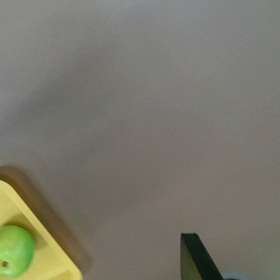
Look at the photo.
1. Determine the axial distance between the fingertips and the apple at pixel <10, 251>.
34.7 centimetres
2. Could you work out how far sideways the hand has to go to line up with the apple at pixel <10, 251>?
left 13.7 centimetres
